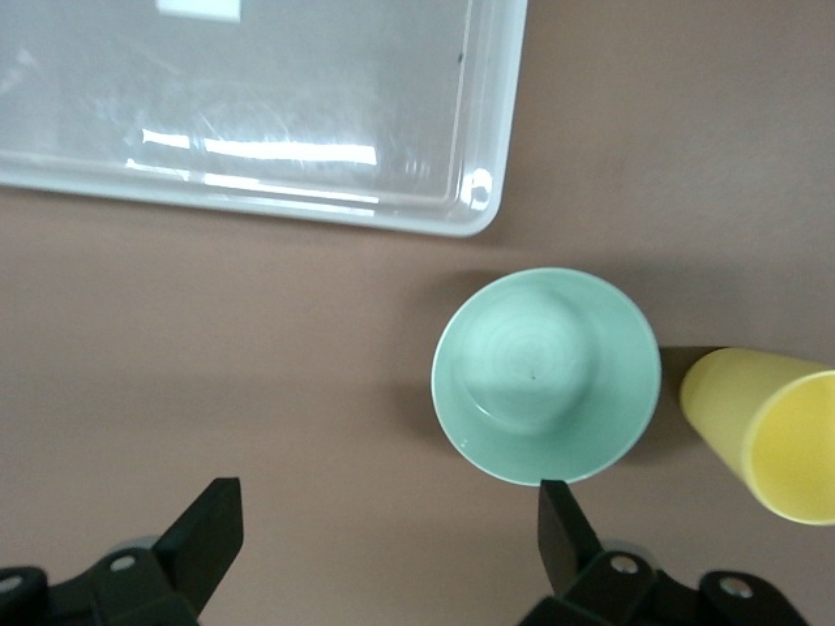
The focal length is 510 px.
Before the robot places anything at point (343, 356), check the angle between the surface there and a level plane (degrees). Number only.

0

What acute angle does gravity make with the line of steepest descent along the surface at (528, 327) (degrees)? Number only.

89

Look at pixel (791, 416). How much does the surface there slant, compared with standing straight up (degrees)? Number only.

21

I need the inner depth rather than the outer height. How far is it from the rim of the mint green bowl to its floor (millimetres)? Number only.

42

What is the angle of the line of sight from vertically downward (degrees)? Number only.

10

